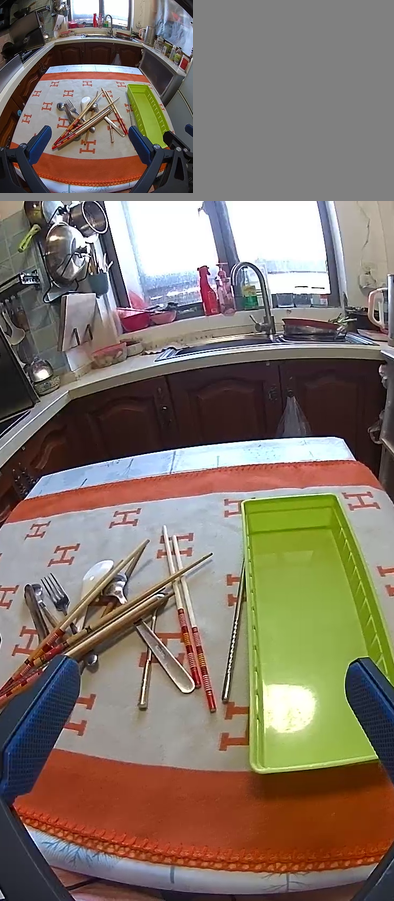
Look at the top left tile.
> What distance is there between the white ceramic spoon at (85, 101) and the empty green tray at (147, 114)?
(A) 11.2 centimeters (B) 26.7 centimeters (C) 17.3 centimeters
(B) 26.7 centimeters
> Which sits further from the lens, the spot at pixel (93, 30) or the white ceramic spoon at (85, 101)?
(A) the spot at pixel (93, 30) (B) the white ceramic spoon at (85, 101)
(A) the spot at pixel (93, 30)
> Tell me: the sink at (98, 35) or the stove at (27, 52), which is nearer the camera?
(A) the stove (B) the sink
(A) the stove
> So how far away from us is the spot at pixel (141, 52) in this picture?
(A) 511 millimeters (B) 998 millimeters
(B) 998 millimeters
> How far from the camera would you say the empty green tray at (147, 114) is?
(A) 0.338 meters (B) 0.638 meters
(A) 0.338 meters
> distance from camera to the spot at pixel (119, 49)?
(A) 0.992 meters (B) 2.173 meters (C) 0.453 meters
(A) 0.992 meters
